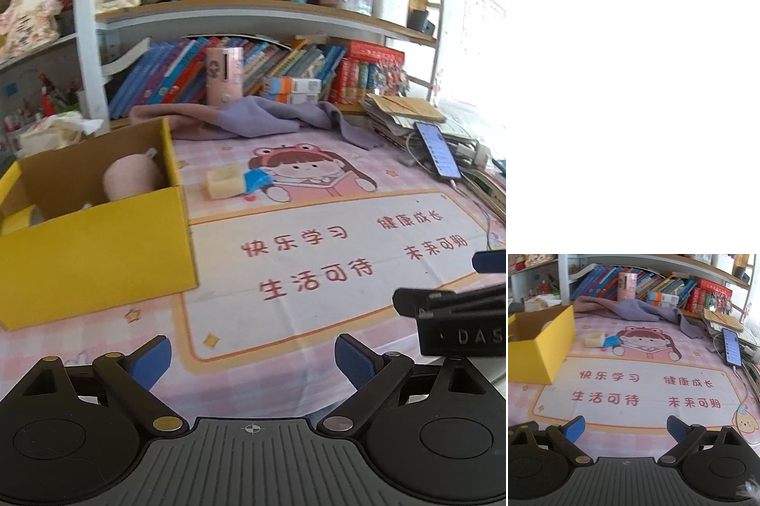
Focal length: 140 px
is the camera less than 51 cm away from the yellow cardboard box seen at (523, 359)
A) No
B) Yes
B) Yes
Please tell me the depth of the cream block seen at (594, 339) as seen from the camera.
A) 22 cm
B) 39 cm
B) 39 cm
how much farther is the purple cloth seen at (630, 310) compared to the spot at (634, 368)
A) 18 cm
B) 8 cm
A) 18 cm
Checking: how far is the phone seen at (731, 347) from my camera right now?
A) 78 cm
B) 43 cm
B) 43 cm
